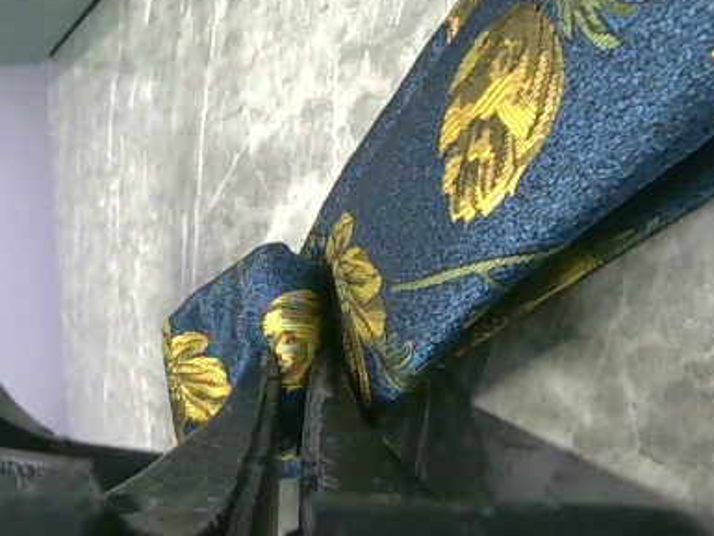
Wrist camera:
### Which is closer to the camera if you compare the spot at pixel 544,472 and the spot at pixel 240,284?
The spot at pixel 544,472, I think.

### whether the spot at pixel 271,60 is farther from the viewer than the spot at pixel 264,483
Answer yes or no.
yes

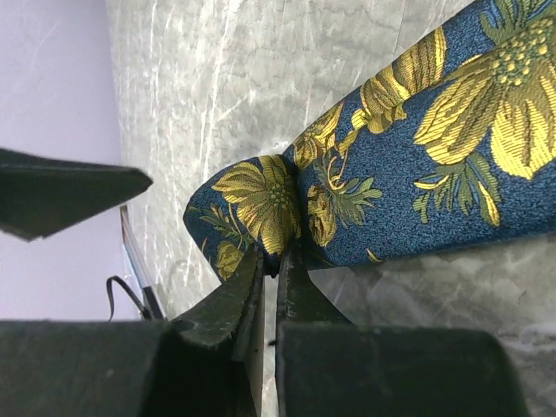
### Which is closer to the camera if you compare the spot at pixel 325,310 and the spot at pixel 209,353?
The spot at pixel 209,353, I think.

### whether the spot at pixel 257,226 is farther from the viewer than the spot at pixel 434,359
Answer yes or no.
yes

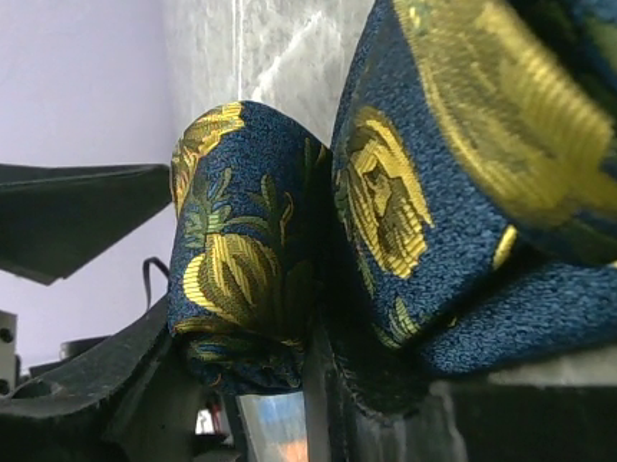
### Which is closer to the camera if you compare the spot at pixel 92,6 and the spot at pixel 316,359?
The spot at pixel 316,359, I think.

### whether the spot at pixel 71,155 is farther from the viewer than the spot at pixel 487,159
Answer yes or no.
yes

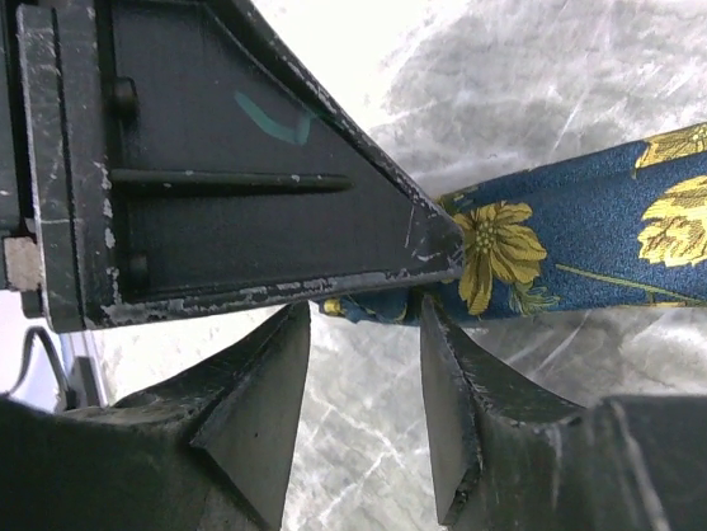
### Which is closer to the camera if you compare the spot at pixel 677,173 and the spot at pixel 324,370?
The spot at pixel 677,173, I think.

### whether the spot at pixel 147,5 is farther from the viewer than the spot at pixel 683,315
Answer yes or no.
no

